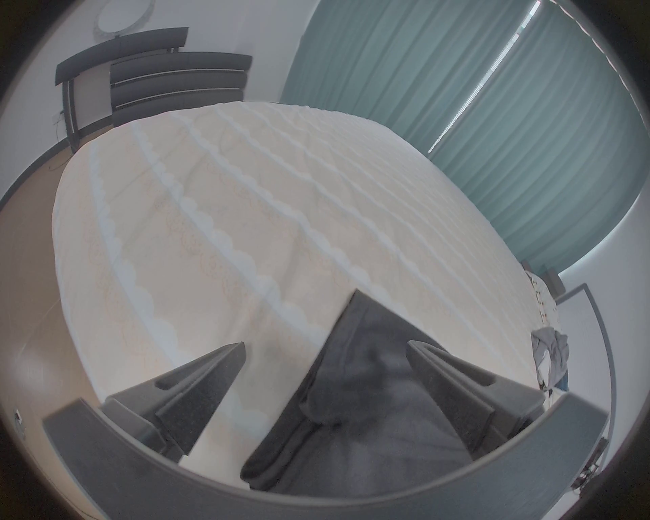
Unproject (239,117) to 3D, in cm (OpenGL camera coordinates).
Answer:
(-16.4, 27.7, -26.2)

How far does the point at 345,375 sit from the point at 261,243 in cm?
12.9

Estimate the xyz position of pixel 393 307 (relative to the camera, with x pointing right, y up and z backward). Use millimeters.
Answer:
(75, -51, -177)

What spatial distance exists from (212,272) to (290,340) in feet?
0.256

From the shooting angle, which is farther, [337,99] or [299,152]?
[337,99]

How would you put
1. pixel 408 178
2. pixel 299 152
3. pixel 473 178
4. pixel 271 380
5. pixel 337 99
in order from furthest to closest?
pixel 337 99
pixel 473 178
pixel 408 178
pixel 299 152
pixel 271 380

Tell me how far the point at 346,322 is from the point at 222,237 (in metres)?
0.129

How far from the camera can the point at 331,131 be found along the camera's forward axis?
40.8 centimetres

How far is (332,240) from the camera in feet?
0.624

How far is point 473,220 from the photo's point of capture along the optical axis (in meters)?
0.584

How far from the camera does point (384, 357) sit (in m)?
0.133

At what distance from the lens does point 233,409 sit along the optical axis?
81 millimetres

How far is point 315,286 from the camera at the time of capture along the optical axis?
0.153 metres

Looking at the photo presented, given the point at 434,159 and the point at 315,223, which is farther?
the point at 434,159

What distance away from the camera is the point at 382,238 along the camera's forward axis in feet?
0.749

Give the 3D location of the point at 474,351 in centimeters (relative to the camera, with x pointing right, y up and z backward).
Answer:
(22.4, -13.5, -19.2)

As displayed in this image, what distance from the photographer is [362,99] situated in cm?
114.4

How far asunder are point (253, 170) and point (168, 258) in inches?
6.06

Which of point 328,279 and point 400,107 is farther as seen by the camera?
point 400,107

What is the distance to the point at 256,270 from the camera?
0.137 metres

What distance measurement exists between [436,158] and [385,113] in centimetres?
54.5

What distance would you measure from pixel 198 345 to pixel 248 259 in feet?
0.245

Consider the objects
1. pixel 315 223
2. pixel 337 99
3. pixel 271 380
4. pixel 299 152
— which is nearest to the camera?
pixel 271 380
